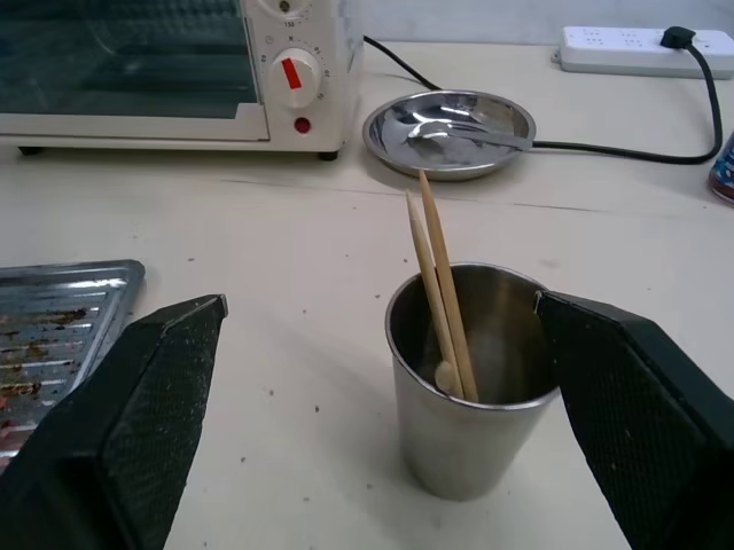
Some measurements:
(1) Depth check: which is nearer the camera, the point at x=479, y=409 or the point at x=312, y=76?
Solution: The point at x=479, y=409.
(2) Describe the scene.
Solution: A gripper's two dark jaws reach over a pale, speckled tabletop, with a metal cup holding wooden sticks between them. Behind it are a toaster oven, a shallow metal dish with a utensil in it, and a power strip with a black plug. A stained metal tray sits at the left edge.
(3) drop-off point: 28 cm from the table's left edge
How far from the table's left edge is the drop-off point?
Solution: The drop-off point is 28 cm from the table's left edge.
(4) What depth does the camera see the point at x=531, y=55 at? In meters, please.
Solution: 0.605 meters.
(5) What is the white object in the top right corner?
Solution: A power strip
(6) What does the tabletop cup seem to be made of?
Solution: Shiny metal
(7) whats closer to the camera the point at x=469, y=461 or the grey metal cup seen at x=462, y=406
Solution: The grey metal cup seen at x=462, y=406.
